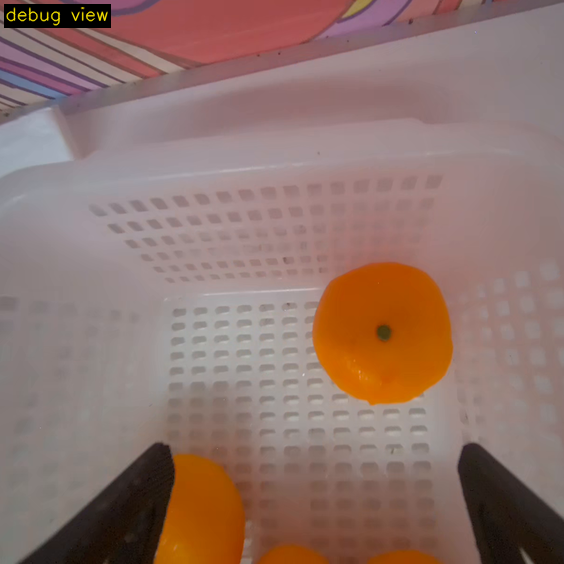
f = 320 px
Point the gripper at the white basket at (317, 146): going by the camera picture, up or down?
Go up.
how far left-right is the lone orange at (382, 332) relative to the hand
Approximately 0.032m right.
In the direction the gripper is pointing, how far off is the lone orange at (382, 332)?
Approx. 0.065m.
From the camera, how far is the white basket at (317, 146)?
Approximately 0.133m.
